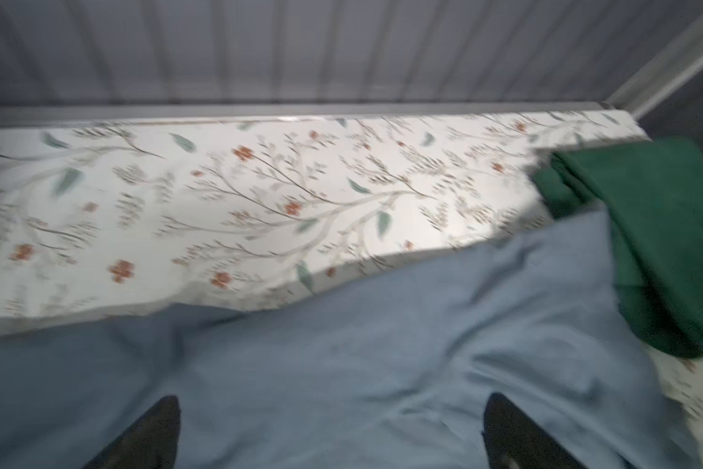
(1) Horizontal alignment with the folded dark green t-shirt at x=677, y=245 requires moving which way, left or right? Tell me briefly.
Solution: Right, as far as I can tell.
(2) Looking down the gripper's axis, how far ahead of the tips is the folded dark green t-shirt at x=677, y=245 in cm? Tell me briefly.
Solution: Around 22.0 centimeters to go.
